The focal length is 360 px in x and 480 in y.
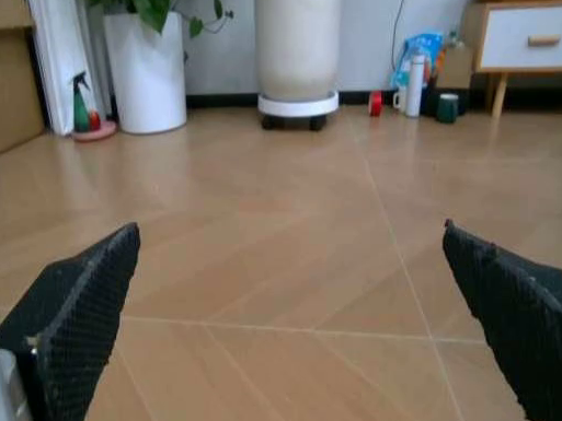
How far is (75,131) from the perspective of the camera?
5.441 ft

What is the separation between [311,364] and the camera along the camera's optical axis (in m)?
0.574

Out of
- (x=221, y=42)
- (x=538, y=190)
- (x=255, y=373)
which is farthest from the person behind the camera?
(x=221, y=42)

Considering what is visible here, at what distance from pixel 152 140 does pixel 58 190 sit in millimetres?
530

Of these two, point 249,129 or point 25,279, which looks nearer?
point 25,279

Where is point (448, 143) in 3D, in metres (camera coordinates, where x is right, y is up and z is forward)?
(0.679, 0.202, 1.497)

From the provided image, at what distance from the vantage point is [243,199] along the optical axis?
1085 millimetres

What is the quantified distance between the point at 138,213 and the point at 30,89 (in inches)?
45.97

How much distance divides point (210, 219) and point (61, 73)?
48.66 inches

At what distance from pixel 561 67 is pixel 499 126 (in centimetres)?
32.6

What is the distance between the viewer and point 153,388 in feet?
1.742

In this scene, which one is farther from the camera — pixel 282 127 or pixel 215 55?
pixel 215 55

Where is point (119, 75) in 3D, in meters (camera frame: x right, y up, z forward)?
(-0.779, 0.487, 1.659)

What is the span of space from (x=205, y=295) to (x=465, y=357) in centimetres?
47.5

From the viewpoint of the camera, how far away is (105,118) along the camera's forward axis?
1.953 meters

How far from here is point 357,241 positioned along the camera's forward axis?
88.0 cm

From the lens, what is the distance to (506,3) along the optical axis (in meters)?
1.661

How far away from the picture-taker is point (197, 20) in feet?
5.279

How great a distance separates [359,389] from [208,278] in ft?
1.202

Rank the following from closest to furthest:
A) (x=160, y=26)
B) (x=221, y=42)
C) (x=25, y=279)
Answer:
(x=25, y=279), (x=160, y=26), (x=221, y=42)

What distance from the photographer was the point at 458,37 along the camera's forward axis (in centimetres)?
195.8

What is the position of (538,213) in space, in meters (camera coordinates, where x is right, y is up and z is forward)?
(0.690, -0.008, 0.996)
